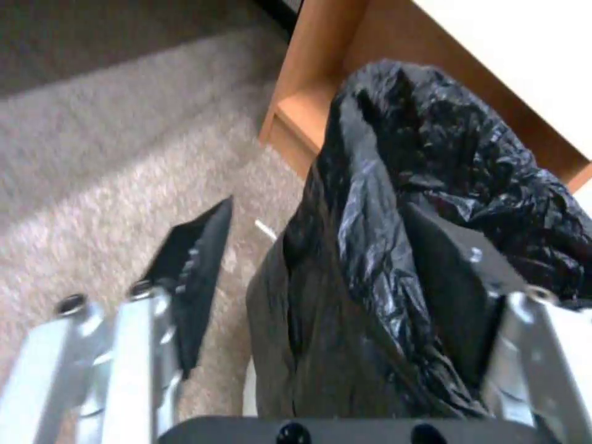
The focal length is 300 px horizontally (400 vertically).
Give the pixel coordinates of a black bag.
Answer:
[395,185]

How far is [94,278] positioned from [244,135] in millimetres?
309

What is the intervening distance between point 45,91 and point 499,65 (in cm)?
59.3

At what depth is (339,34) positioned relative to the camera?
0.60m

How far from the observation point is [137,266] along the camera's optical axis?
360 millimetres

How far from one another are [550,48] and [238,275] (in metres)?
0.42

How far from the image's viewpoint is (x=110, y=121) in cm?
44.4

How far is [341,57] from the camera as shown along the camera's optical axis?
0.70 m

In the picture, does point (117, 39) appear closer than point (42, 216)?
No

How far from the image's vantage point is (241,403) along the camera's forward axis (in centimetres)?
34.5

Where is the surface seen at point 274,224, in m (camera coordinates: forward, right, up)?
(0.500, -0.034, -0.005)

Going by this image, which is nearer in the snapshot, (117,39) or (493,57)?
(493,57)

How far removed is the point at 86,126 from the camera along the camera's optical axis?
0.42 m

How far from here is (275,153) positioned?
1.880 feet

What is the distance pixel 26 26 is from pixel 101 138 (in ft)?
0.65

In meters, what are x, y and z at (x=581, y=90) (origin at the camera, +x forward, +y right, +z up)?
(0.320, 0.307, 0.105)

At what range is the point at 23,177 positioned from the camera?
1.150ft

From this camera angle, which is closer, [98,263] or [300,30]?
[98,263]
